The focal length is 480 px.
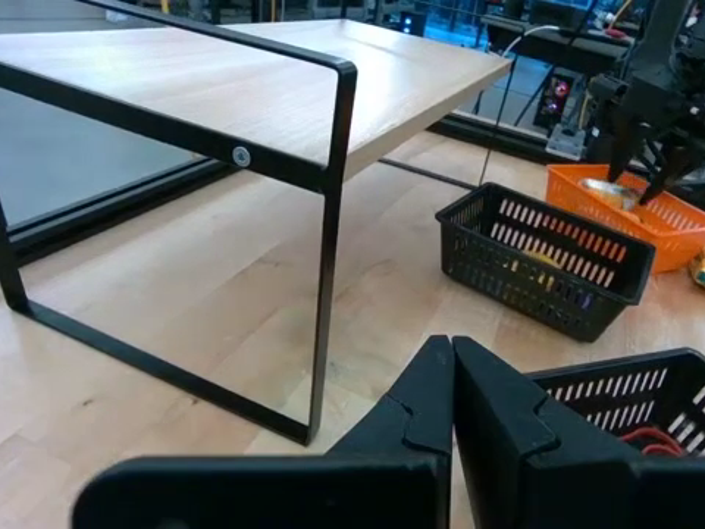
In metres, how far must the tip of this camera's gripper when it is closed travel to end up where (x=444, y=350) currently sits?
0.013

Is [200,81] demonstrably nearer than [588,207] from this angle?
Yes

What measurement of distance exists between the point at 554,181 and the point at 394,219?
179mm

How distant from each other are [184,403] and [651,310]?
0.374 metres

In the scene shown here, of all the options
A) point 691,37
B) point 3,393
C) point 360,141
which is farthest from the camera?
point 691,37

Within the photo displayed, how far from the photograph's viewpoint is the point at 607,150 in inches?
24.61

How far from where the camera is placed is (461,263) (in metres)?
0.375

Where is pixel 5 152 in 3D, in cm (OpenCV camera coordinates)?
(-140.5, -45.7, 208.6)

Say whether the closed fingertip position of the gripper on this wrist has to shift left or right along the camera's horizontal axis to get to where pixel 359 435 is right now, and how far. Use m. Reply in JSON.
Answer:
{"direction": "left", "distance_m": 0.021}

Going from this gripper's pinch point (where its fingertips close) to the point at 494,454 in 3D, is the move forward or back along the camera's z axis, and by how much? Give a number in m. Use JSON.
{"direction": "back", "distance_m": 0.037}

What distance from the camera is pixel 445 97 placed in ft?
0.958

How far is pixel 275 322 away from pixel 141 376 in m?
0.085

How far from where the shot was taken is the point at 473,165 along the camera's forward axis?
636 millimetres

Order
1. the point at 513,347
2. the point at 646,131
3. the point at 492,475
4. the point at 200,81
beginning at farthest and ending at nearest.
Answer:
1. the point at 646,131
2. the point at 513,347
3. the point at 200,81
4. the point at 492,475

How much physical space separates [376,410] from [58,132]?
2685mm

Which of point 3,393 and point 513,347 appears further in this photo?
point 513,347

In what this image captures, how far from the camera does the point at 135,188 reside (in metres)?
0.427

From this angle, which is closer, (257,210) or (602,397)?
(602,397)

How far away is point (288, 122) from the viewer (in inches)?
8.01

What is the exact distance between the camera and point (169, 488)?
1.48 inches

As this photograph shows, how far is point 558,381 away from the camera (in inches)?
9.18

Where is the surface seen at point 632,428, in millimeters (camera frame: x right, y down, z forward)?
(169, 99, 268)

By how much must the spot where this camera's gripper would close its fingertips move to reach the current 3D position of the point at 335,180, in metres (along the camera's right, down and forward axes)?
(-0.027, -0.050, 0.064)

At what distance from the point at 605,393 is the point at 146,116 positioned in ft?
0.856

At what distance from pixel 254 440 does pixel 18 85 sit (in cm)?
19.3

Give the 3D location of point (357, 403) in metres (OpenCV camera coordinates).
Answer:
(0.004, 0.081, 0.277)

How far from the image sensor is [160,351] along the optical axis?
296 millimetres
